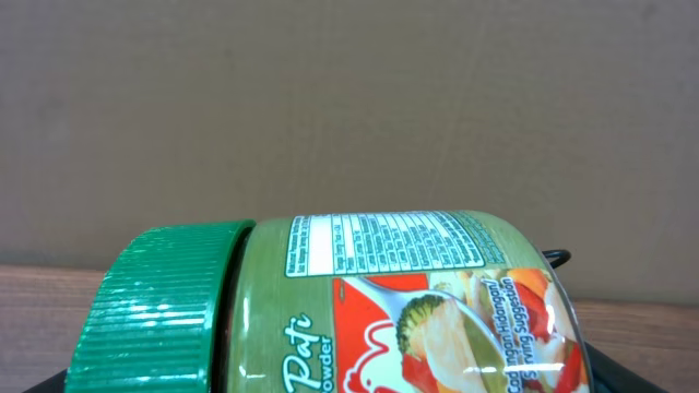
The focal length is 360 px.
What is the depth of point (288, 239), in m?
0.076
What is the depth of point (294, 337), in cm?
5.9
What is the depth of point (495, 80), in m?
0.200
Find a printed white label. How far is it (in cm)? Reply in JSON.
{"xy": [360, 243], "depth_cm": 7.5}
